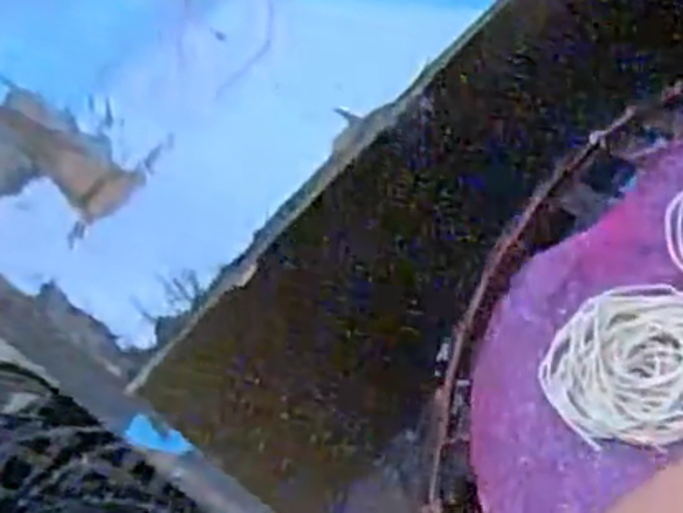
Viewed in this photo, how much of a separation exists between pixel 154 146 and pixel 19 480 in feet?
3.27

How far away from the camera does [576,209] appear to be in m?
0.43

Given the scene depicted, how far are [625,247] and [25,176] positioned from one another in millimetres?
260

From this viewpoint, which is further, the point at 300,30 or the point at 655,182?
the point at 300,30

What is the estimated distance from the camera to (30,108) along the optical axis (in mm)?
497

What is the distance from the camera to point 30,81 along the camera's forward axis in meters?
0.51

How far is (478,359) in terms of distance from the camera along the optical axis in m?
0.41

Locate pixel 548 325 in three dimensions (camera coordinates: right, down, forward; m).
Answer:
(0.085, 0.028, 0.406)

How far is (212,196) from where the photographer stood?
1.448 feet

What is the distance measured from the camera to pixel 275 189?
43.7cm

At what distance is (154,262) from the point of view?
1.429 ft

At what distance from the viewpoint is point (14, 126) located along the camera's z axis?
49.2 cm

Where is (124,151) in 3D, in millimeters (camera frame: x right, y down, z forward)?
(-90, -46, 472)

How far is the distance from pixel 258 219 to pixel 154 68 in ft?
0.35

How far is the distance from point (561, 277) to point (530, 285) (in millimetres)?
14

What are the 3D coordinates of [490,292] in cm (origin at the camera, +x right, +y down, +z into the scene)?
(6.3, 1.5, 41.7)

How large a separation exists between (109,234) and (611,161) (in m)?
0.21

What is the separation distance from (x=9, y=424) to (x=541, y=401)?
1096mm

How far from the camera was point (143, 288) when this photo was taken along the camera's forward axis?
1.417 ft
